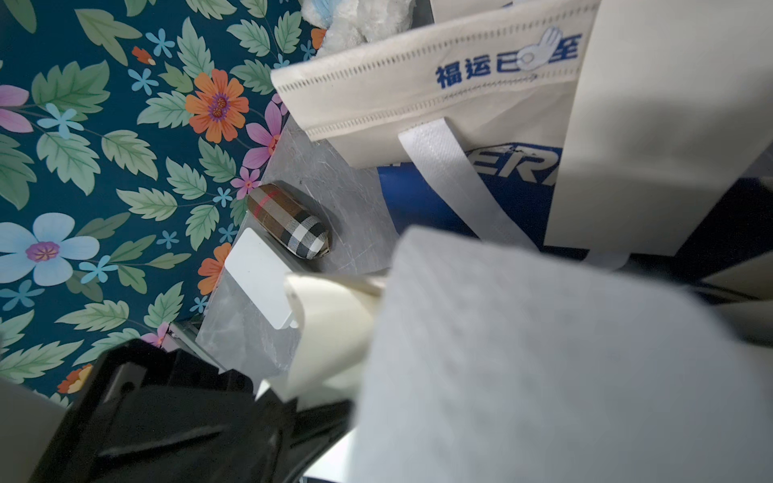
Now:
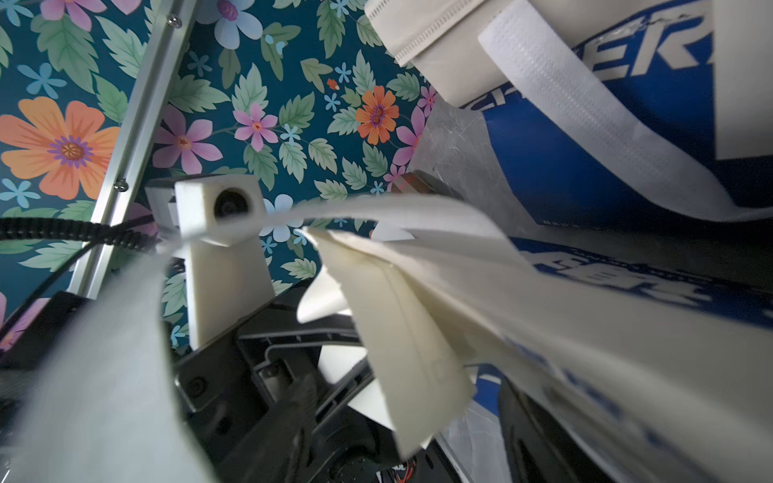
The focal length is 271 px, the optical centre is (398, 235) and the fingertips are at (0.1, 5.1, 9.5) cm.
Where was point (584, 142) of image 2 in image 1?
[463, 216]
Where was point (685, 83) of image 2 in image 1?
[528, 190]
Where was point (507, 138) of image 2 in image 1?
[398, 192]
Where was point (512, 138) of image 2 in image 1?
[402, 194]
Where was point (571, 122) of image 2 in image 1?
[458, 204]
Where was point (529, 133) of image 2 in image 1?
[418, 194]
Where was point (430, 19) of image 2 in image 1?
[354, 114]
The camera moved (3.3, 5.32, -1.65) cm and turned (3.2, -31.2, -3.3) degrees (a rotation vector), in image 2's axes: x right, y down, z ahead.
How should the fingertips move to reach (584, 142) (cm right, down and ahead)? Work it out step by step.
Same point in image 1: (463, 216)
Lens distortion: small
With the camera's turn undone = (463, 216) rotated by (-3.2, 31.2, 3.3) degrees = (667, 238)
Disparity in y = 238 - 142 = 96 px
Pixels from centre = 238 - 235 = 3 px
Depth = (focal length * move down - pixels from centre * move ahead) / disparity = (271 * 5.32 - 3 * (-1.65)) / 96 = (1441.72 - (-4.95)) / 96 = 1446.67 / 96 = 15.1 cm
Right of the camera: about 10.3 cm
Down from the camera: about -4.8 cm
Offset = (right, down, depth) - fingertips = (10.3, -4.8, 15.1) - (0.1, 5.1, 9.5) = (10.2, -9.9, 5.6) cm
Between the fingers? no
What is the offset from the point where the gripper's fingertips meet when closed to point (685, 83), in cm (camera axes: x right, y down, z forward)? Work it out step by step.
Same point in image 1: (528, 190)
Lens distortion: small
With the camera's turn undone = (528, 190) rotated by (-3.2, 31.2, 3.3) degrees = (813, 200)
Disparity in x = 813 - 685 = 128 px
Pixels from centre = 813 - 398 = 415 px
Depth = (focal length * move right - pixels from centre * move ahead) / disparity = (271 * 3.3 - 415 * (-1.65)) / 128 = (894.3 - (-684.75)) / 128 = 1579.05 / 128 = 12.3 cm
Right of the camera: about 13.1 cm
Down from the camera: about -6.5 cm
Offset = (right, down, depth) - fingertips = (13.1, -6.5, 12.3) - (0.1, 5.1, 9.5) = (13.0, -11.6, 2.8) cm
Between the fingers? no
